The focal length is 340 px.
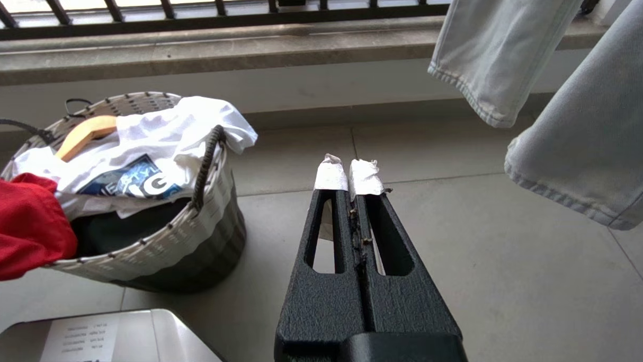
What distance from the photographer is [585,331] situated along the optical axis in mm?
717

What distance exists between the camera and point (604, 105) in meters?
0.310

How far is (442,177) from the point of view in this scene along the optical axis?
0.954 m

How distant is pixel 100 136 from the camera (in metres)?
0.621

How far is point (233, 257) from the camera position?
0.782 meters

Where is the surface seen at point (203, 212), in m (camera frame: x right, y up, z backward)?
(-0.188, -0.050, -0.543)

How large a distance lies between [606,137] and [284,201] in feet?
2.336

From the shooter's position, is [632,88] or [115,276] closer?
[632,88]

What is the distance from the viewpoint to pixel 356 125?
1083mm

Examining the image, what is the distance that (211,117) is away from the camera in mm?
599

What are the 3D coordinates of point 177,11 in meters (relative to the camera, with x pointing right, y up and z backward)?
(-0.363, 0.424, -0.853)

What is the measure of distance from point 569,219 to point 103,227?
1.023 meters

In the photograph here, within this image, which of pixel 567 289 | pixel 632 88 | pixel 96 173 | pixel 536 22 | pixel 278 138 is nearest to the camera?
pixel 632 88

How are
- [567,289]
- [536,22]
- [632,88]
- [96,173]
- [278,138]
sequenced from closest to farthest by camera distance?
[632,88] < [536,22] < [96,173] < [567,289] < [278,138]

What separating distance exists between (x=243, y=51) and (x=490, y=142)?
0.750 m

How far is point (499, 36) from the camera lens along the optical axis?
1.494ft

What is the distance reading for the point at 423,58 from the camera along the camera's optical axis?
2.982 feet

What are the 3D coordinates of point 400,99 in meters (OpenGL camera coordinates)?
(0.238, 0.243, -1.035)

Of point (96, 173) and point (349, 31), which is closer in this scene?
point (96, 173)

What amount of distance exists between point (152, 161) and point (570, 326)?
0.893m

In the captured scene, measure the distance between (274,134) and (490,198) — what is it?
2.123 feet

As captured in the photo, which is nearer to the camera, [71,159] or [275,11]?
[71,159]

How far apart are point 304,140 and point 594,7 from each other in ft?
2.812
